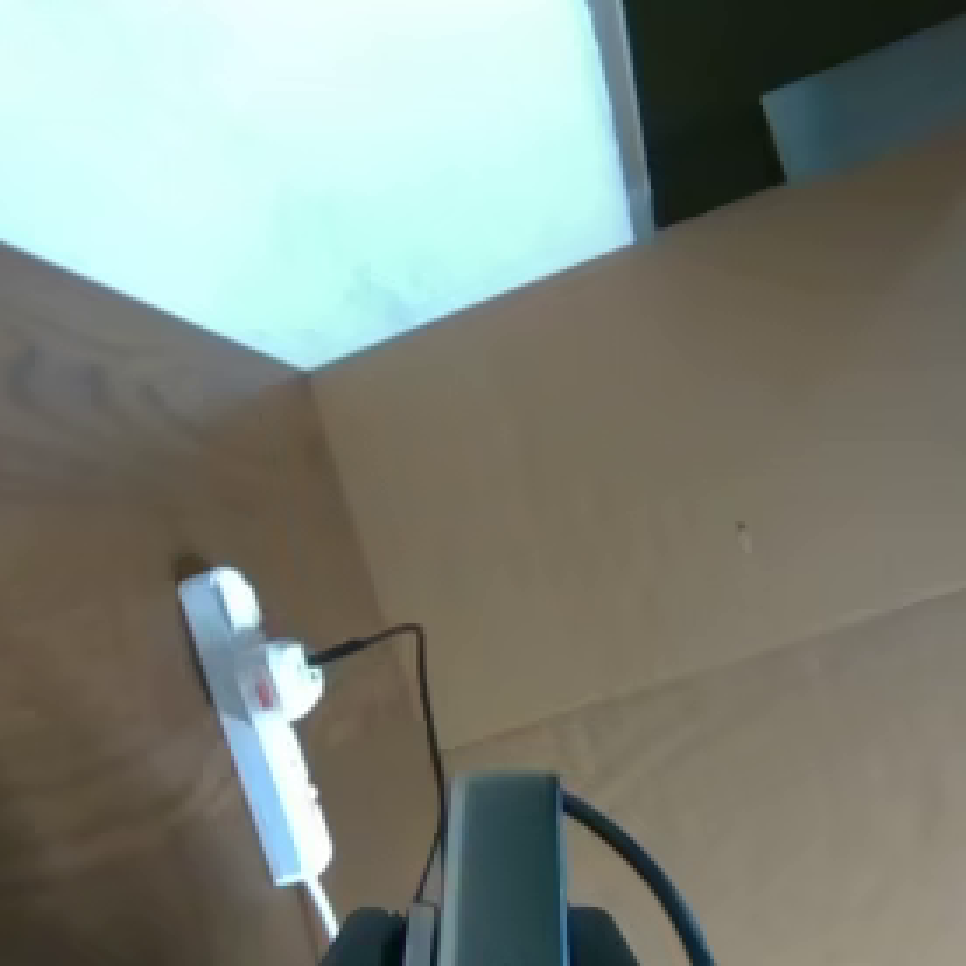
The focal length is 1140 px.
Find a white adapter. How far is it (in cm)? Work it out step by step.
Pixel: (260, 677)
Opposite edges: (226, 568), (326, 863)
Size in pixels = √((326 - 226)² + (863 - 568)²) = 311 px
True size ≈ 20.4 cm
Distance from the camera = focal length · true size / size in pixels = 1140 · 20.4 / 311 = 74.8 cm
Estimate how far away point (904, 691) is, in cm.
104.1
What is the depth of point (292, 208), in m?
0.761
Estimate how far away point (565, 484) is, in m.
1.102
